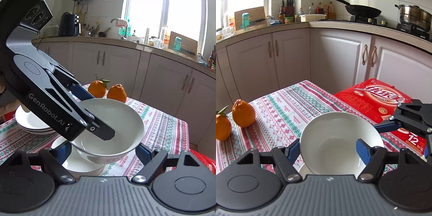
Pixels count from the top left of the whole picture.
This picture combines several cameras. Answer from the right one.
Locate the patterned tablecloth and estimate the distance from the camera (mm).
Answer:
[285,113], 409 mm

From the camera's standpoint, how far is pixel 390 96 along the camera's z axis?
0.52 m

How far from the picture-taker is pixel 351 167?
153mm

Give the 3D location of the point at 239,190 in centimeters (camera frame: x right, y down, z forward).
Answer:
(-4.2, 3.9, 3.9)

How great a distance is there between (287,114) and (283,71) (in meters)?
0.78

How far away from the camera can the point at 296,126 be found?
365 mm

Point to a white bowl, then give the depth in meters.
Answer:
(338, 143), 0.175 meters

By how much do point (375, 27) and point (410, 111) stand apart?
2.074 ft

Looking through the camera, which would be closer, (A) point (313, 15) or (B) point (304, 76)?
(A) point (313, 15)

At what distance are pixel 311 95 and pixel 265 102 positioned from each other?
191mm

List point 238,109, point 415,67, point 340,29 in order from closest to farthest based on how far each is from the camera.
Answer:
point 238,109, point 415,67, point 340,29

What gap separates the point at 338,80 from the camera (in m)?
1.03

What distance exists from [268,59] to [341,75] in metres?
0.62

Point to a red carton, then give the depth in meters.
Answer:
(373,101), 0.486 meters

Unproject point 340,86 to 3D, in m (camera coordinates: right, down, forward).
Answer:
(0.144, -0.185, 1.048)

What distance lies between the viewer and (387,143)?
0.31m

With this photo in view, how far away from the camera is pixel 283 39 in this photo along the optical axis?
88.6cm

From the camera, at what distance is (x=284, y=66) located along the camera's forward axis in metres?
1.04

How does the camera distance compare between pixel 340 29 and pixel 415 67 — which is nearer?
pixel 415 67

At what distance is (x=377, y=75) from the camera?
74.9 centimetres
